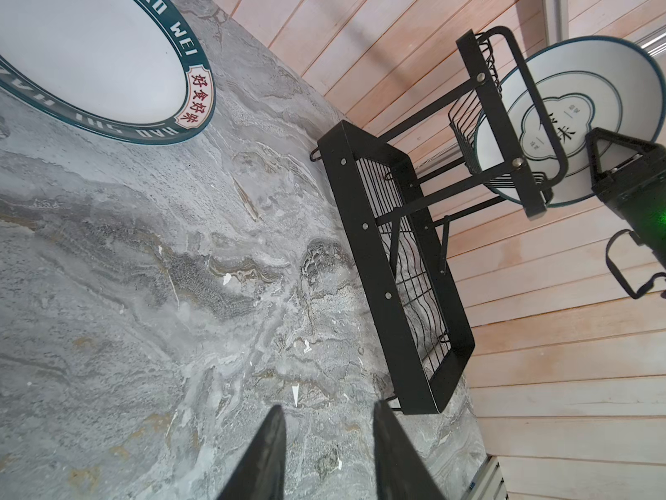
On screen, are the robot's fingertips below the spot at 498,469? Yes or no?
No.
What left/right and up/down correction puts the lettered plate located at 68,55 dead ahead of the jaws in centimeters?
Left: 20.8cm, up: 12.3cm.
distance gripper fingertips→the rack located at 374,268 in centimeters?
30.3cm.
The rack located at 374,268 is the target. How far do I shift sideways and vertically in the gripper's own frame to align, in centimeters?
Right: 6.6cm, down: 9.8cm.
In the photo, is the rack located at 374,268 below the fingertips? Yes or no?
No.
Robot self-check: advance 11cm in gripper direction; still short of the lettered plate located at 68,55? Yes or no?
Yes.
